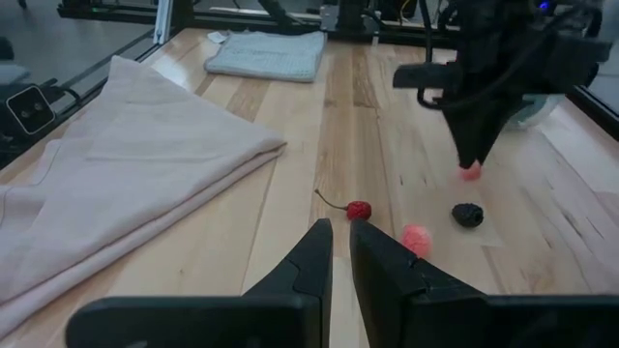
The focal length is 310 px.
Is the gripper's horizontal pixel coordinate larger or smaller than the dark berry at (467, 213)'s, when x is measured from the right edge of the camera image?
larger

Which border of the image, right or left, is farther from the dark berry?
left

